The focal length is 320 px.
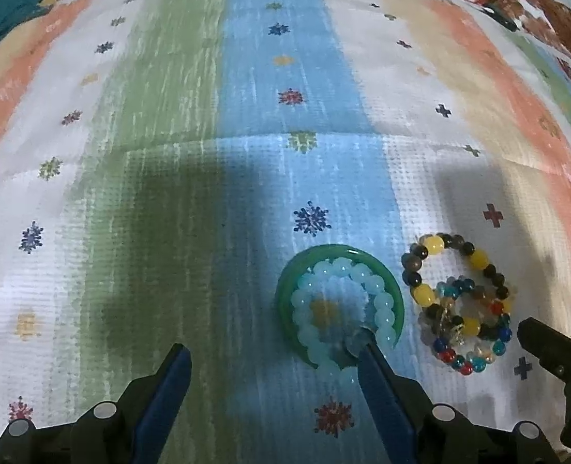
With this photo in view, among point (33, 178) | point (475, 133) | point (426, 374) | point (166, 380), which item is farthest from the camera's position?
point (475, 133)

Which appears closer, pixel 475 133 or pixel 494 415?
pixel 494 415

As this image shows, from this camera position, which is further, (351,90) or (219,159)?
(351,90)

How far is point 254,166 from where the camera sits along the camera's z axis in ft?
0.672

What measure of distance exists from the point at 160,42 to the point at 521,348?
1.350 ft

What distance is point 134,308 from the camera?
0.515 feet

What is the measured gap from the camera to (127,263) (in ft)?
0.550

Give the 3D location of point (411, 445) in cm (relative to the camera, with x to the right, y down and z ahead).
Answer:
(3.3, 5.2, 6.2)

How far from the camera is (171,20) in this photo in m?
0.287

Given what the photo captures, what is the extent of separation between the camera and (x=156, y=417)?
0.073 meters

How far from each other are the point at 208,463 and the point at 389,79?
32.4cm

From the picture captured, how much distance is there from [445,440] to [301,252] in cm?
13.4

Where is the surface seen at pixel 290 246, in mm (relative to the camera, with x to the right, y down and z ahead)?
(3, 8, 184)

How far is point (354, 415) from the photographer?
0.147 m

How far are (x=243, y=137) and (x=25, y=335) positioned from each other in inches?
7.70

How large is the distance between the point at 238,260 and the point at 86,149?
14.8cm

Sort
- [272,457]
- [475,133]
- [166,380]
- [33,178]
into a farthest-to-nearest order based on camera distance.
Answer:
[475,133], [33,178], [272,457], [166,380]

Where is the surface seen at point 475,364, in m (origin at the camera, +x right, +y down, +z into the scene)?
(0.119, 0.077, 0.159)

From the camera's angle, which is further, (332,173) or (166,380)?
(332,173)

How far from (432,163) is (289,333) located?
0.534 feet

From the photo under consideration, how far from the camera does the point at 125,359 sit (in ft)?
0.471

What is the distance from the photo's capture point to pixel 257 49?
0.878 ft

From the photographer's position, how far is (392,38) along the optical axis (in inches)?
12.00
